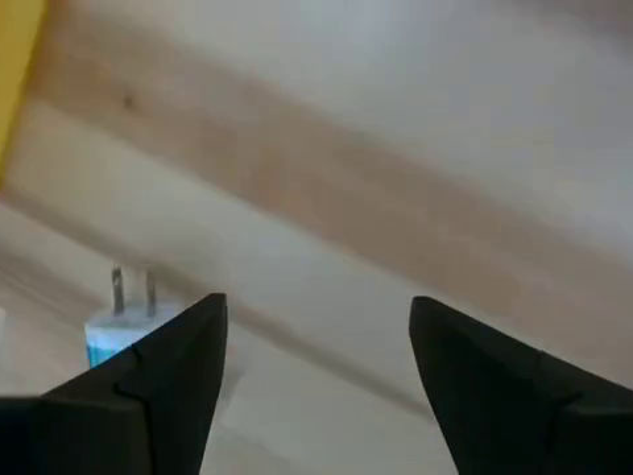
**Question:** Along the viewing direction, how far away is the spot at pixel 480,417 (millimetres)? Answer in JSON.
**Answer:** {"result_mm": 78}

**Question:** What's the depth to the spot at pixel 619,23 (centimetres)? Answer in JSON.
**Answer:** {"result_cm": 13.1}

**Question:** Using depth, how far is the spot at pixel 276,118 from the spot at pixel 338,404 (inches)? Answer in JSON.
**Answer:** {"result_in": 4.3}

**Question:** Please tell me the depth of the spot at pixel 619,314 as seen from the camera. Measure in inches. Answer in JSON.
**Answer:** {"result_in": 5.9}

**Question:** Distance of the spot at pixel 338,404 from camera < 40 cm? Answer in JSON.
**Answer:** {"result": true}

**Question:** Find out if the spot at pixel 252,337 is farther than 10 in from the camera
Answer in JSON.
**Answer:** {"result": false}

